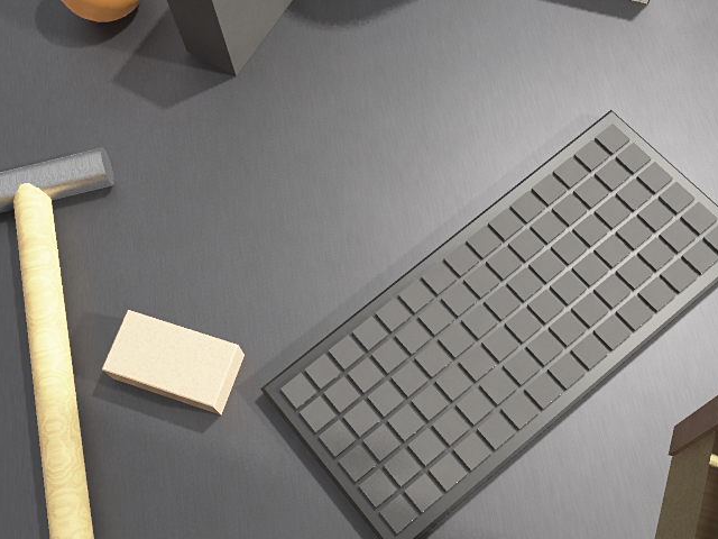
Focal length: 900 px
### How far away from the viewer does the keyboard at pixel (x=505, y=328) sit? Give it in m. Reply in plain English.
Its depth is about 0.566m.

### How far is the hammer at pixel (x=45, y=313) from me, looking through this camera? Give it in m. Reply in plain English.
The hammer at pixel (x=45, y=313) sits about 0.573m away.

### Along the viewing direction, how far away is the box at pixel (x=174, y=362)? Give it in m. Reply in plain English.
It's about 0.557m away.

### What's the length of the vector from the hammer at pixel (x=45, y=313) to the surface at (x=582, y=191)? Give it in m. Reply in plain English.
~0.356m

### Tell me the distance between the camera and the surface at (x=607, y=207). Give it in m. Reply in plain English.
0.588m or so.

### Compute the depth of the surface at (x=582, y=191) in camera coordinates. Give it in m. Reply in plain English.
0.593m.

